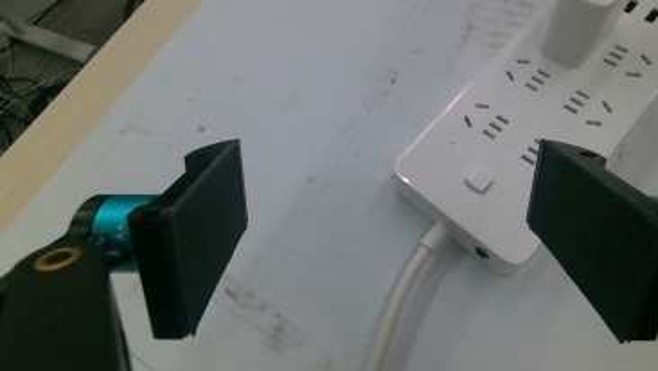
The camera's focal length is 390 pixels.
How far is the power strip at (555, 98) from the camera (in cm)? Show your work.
Physical size ≈ 8.5 cm
Edge pixels: (499, 54), (615, 145)
Size in the image = √((615 - 499)² + (145 - 54)²) = 147 px
Distance from the camera = focal length × physical size / size in the image = 390 × 8.5 / 147 = 22.6 cm
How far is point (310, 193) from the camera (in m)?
0.257
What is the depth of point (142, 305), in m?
0.241
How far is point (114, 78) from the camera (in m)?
0.361
